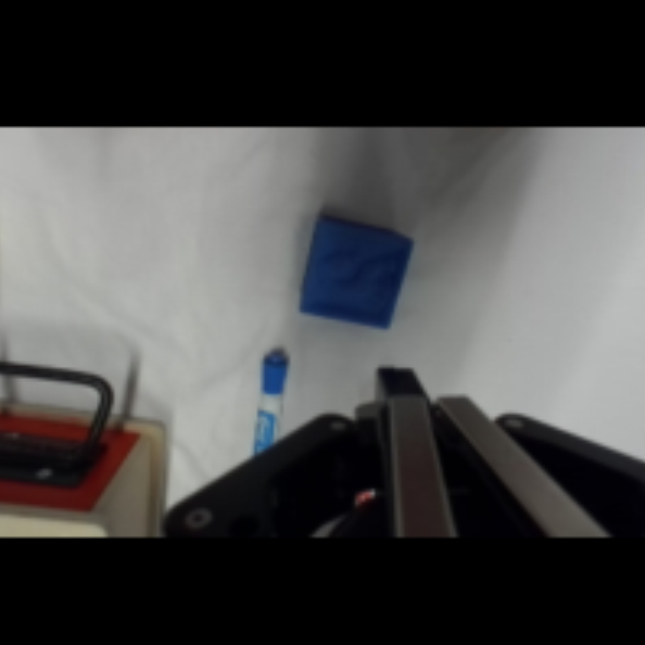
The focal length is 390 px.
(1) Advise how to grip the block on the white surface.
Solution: close the jaws on two opposite sides
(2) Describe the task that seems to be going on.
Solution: a gripper picking up tabletop objects
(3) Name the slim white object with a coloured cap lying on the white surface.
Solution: a marker pen
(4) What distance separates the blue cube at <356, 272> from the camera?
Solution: Roughly 8.8 in.
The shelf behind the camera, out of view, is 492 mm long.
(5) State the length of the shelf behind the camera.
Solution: 492 mm
